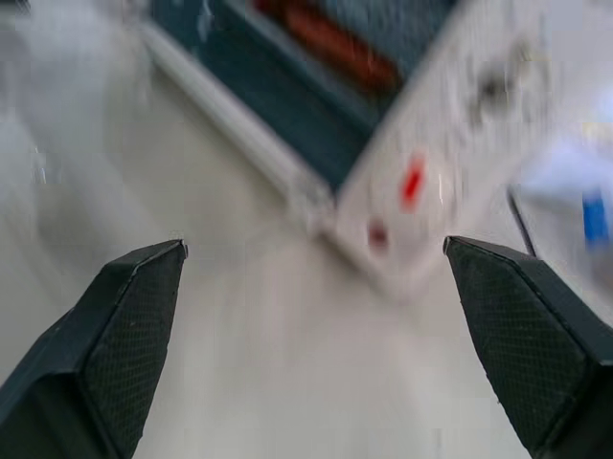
Is the surface at column 488, row 253 less than 5 in from the camera? Write 1 for yes and 0 for no.
Answer:
1
Is the camera closer to the surface at column 430, row 109 than to the surface at column 277, row 144? Write 1 for yes and 0 for no.
Answer:
1
Is the surface at column 489, row 327 nearer to the point the photo was taken from than the surface at column 550, row 26? Write 1 for yes and 0 for no.
Answer:
1
What distance separates the surface at column 491, row 51 from the camera, in inches? Number only.
Answer:
6.0
The surface at column 277, row 144 to the surface at column 420, row 137, how far, in inches? Number only.
Answer:
3.6
Straight-line distance, the surface at column 550, row 26 to the surface at column 491, row 51, in inches? Number only.
Answer:
0.8
What's the range from the camera to the surface at column 420, row 137, in inches? Number only.
Answer:
7.0
